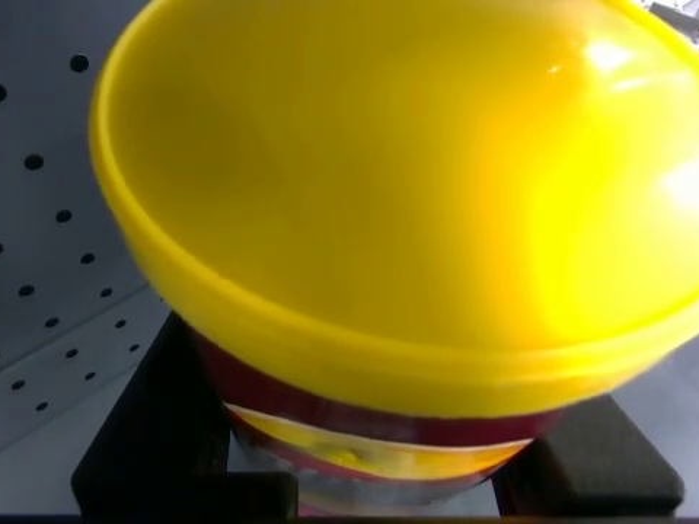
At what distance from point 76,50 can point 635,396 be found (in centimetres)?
29.7

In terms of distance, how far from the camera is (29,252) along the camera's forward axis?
0.180 metres

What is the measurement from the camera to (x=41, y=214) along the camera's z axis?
0.576ft

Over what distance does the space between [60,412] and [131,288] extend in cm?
7.5

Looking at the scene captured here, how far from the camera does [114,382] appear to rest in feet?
0.787

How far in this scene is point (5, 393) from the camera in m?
0.203

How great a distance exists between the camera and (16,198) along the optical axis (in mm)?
166

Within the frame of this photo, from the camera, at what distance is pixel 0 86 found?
145mm

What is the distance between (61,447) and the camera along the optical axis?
217mm

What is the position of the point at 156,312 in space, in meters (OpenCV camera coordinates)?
(-0.102, 0.027, 0.244)

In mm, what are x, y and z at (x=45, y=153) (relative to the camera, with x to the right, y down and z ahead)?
(-111, -40, 165)

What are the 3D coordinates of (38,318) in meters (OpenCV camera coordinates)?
(-0.136, 0.025, 0.197)

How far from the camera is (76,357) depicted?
0.222 metres

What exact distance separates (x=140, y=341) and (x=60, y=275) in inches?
2.54

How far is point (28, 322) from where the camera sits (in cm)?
19.4

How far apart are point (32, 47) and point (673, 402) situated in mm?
321
